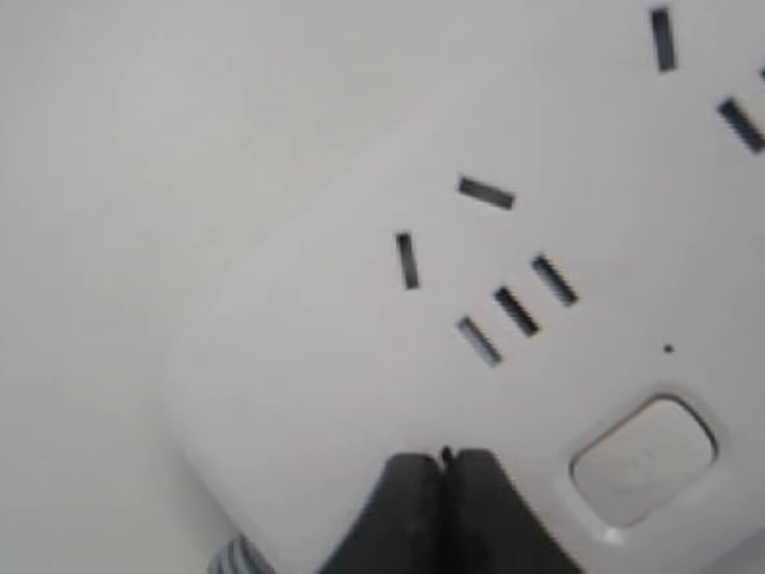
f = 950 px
Scrolling through this picture from its lower end, which of the power strip or the switch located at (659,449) do you come across first?
the switch

If the switch is the target, which direction of camera turn would correct the aim, right or left?
right

Calling sorted(objects, key=lambda o: o.y) on pixel coordinates with y pointing down, which is first, the switch or the power strip?
the power strip

